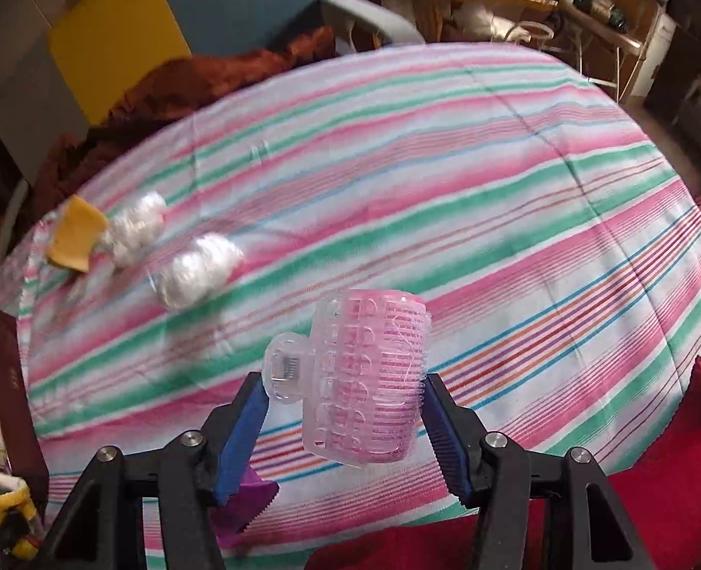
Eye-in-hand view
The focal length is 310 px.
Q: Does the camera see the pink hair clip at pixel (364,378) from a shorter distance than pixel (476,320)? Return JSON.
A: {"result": true}
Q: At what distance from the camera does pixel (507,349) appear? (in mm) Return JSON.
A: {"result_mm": 167}
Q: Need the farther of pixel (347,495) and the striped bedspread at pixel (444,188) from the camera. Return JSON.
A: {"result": "striped bedspread at pixel (444,188)"}
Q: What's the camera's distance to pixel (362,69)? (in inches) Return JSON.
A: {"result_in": 12.2}
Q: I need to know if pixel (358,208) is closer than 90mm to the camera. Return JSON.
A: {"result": false}
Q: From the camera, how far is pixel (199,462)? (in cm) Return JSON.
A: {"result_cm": 6.2}
